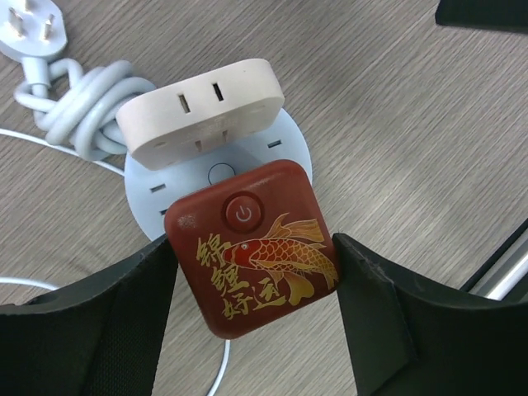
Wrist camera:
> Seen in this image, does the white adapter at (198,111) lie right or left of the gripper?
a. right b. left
b
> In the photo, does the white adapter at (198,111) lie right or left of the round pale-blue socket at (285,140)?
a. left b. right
a
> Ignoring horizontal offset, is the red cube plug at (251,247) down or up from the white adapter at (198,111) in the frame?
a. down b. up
a
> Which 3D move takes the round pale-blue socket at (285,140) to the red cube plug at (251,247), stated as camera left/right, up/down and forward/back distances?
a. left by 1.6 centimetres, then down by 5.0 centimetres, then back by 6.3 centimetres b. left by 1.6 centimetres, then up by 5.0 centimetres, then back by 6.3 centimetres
a
